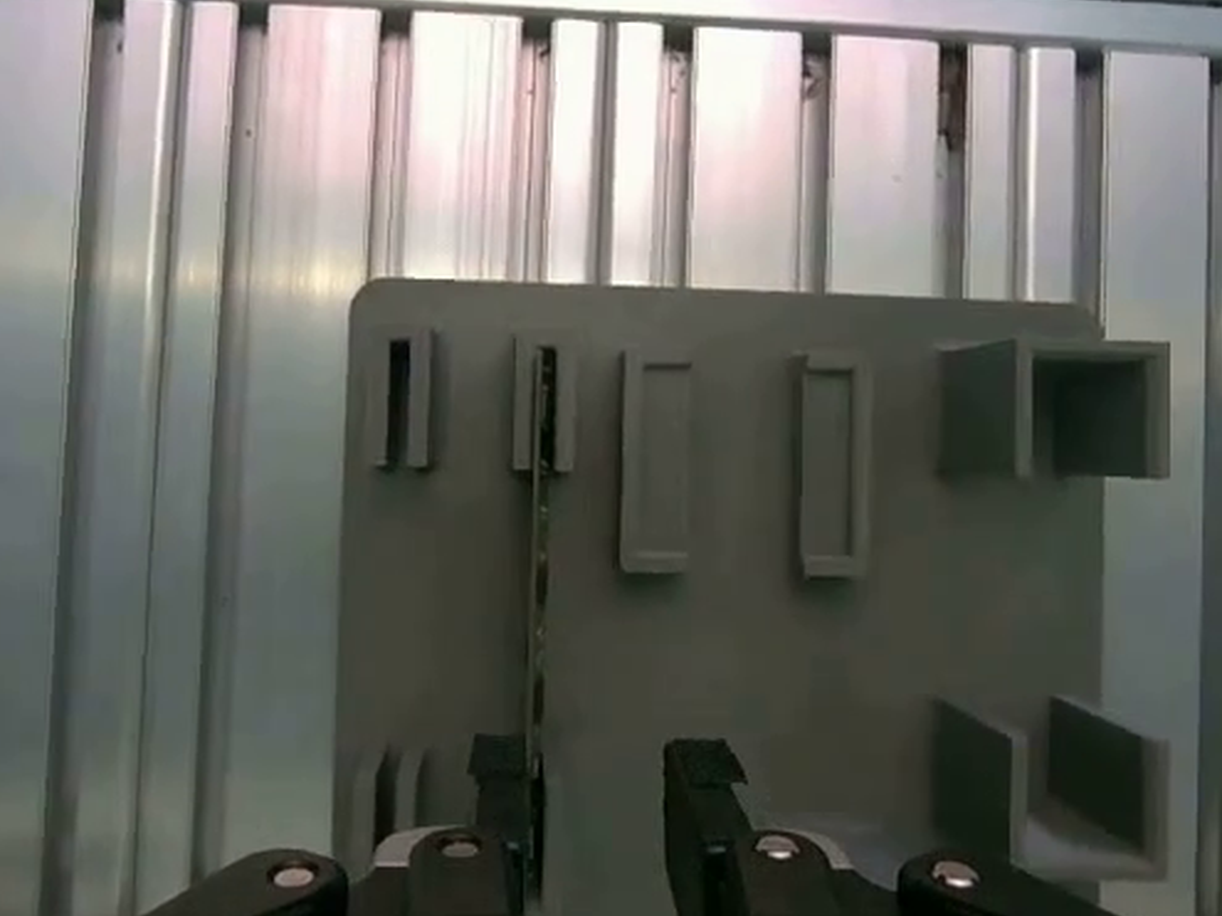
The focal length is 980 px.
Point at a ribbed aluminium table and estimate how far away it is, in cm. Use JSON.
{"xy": [38, 406], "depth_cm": 26.5}
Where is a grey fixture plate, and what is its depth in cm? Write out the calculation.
Location: (857, 724)
Endpoints: (343, 620), (1100, 634)
Span in pixels = sqrt((1100 - 343)**2 + (634 - 620)**2) = 757 px
True span ~ 20.5 cm
Distance = focal length * true span / span in pixels = 980 * 20.5 / 757 = 26.5 cm
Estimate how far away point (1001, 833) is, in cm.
22.7
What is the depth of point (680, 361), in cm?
25.2
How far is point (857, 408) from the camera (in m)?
0.253
